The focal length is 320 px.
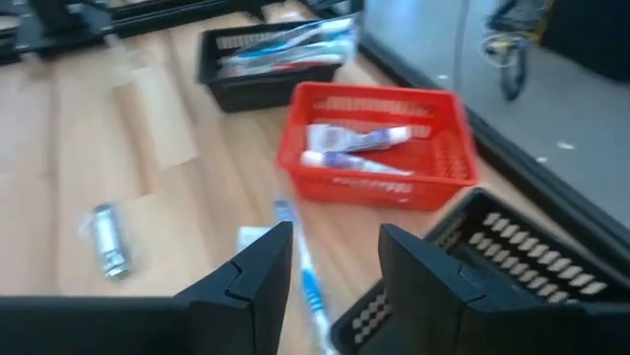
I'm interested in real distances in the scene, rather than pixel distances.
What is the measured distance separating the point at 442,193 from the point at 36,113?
45.9 cm

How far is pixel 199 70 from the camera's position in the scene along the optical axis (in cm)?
33.6

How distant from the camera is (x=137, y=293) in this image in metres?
0.241

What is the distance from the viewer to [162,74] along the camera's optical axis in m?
0.428

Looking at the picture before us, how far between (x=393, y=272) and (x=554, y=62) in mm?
2318

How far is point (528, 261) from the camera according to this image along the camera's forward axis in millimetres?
224

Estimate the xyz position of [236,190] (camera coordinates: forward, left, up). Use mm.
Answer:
(301, 71, -11)

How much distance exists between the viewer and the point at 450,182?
0.762 feet

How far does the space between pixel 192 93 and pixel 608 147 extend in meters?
1.776

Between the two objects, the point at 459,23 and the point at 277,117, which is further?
the point at 459,23

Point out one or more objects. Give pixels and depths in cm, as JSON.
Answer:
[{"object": "blue toothbrush packet", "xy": [307, 271], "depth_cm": 23.9}, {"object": "silvery sachet", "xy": [106, 240], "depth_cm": 26.1}, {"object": "red basket", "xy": [379, 148], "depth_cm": 31.8}]

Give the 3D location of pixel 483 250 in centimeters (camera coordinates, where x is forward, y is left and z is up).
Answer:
(24.7, -13.3, -5.6)

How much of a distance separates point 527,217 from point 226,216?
23.2cm

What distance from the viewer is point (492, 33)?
2.066m

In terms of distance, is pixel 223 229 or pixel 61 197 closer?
pixel 223 229

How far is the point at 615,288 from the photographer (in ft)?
0.620

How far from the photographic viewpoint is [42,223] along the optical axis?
0.923 feet

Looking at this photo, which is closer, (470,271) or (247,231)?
(470,271)
